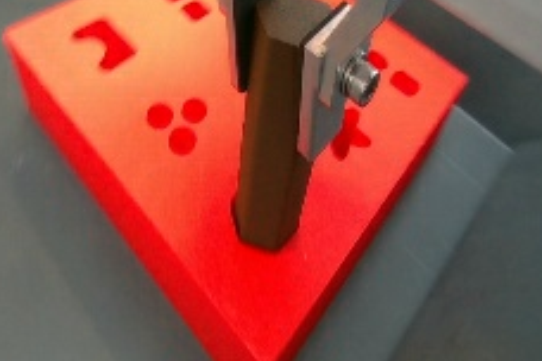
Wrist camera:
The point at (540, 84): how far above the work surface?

0.046 metres

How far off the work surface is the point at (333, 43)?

0.143 metres

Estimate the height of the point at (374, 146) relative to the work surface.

0.050 metres

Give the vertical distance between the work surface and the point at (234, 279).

0.050 metres

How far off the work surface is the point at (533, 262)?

0.040 metres

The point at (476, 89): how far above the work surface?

0.019 metres

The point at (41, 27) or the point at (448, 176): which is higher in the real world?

the point at (41, 27)

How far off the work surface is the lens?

0.206 metres

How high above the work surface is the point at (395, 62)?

0.049 metres

